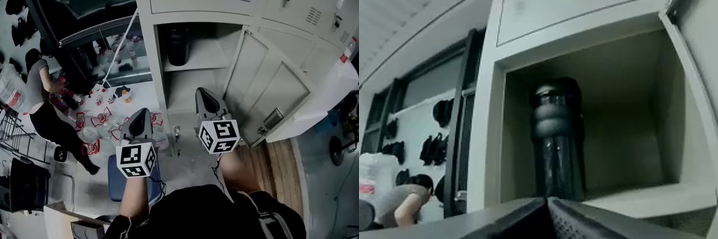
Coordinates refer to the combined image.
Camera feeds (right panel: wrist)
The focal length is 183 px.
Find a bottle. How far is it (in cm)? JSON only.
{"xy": [555, 141], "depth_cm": 28.2}
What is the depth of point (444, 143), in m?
1.49
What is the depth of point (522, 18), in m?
0.30
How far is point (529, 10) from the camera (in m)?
0.30
